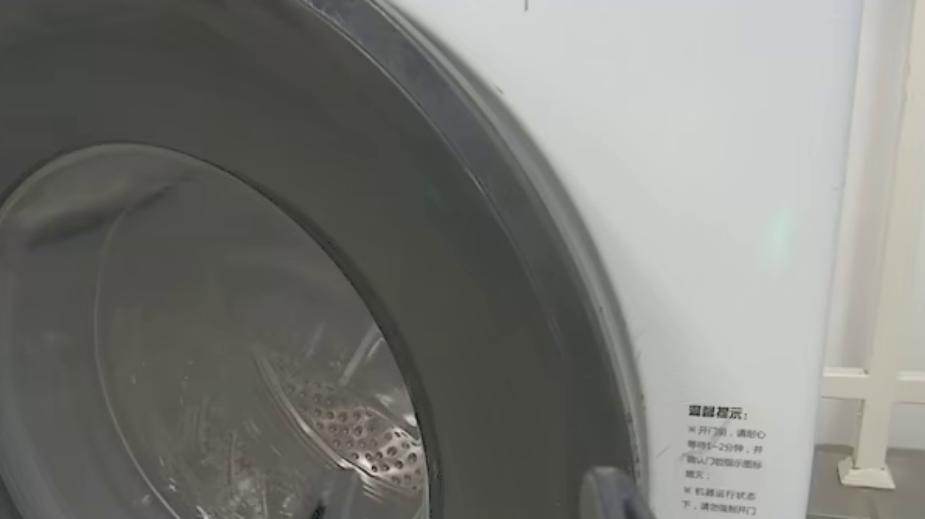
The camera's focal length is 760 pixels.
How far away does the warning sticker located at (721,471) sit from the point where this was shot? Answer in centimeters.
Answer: approximately 30.1 cm
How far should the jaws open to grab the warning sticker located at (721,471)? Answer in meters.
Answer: approximately 0.031 m
